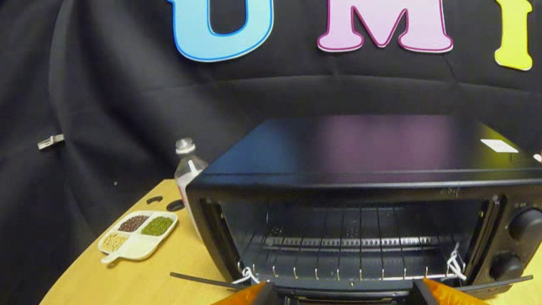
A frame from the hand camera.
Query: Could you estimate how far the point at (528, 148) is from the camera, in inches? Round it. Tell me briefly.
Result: From the lens, the point at (528, 148) is about 24 inches away.
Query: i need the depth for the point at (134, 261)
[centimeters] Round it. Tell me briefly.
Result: The point at (134, 261) appears at a camera distance of 40 centimeters.
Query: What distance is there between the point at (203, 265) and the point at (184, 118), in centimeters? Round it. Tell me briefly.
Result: Going straight from the point at (203, 265) to the point at (184, 118) covers 51 centimeters.
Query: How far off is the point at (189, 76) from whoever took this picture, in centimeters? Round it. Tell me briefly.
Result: The range from the camera to the point at (189, 76) is 73 centimeters.
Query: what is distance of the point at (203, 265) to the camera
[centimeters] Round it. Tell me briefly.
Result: From where the picture was taken, the point at (203, 265) is about 37 centimeters away.
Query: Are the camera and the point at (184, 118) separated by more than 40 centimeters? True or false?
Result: true
